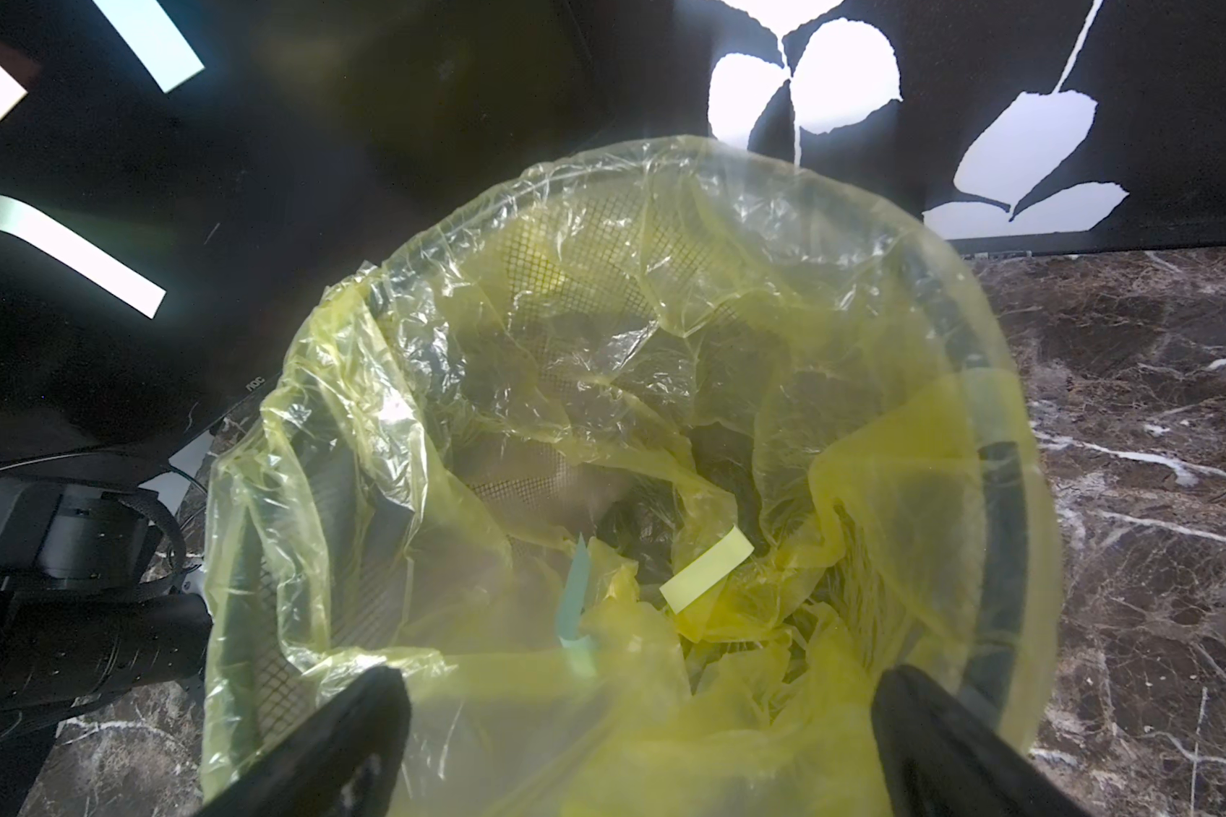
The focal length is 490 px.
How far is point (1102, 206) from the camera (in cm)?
39.8
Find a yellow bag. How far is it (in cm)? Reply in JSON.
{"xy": [676, 347], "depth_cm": 26.4}
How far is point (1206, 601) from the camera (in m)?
0.287
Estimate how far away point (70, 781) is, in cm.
47.7
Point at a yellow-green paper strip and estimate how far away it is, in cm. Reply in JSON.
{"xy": [692, 582], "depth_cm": 32.8}
